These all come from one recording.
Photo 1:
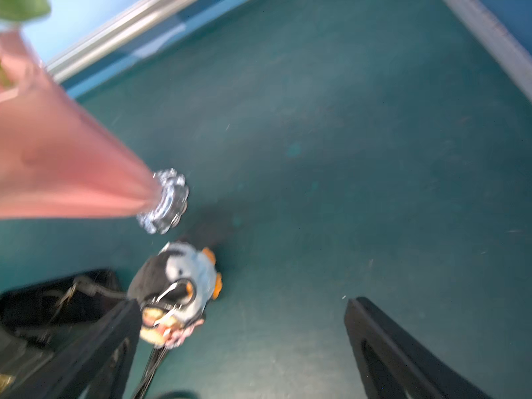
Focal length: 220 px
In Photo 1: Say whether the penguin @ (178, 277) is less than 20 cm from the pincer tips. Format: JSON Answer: {"result": true}
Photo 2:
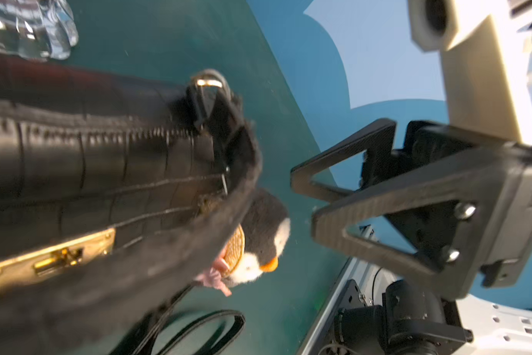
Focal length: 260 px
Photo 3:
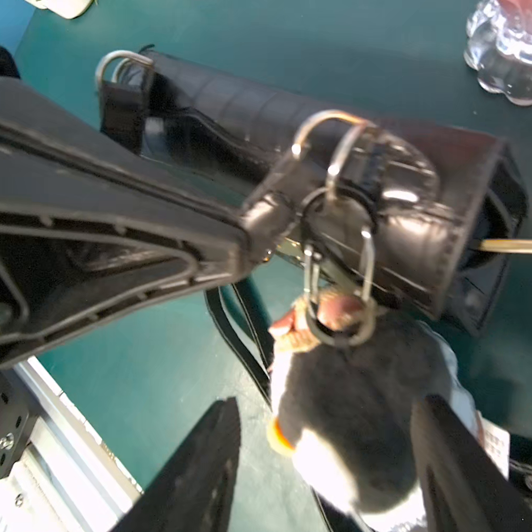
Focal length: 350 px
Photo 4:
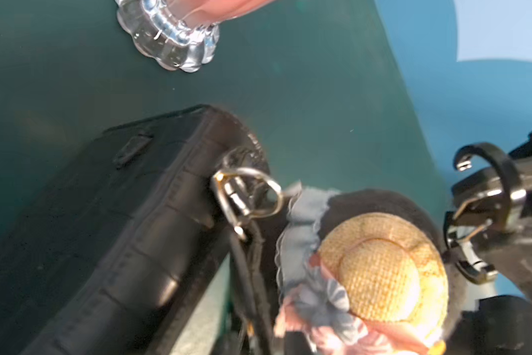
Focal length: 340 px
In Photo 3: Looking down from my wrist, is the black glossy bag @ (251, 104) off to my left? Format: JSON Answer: {"result": true}
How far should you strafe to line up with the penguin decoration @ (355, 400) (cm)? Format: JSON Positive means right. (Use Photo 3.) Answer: {"right_cm": 0.8}
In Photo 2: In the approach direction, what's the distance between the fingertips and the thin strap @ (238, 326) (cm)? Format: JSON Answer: {"result_cm": 11.0}
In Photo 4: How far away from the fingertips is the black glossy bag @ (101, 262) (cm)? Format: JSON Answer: {"result_cm": 5.0}
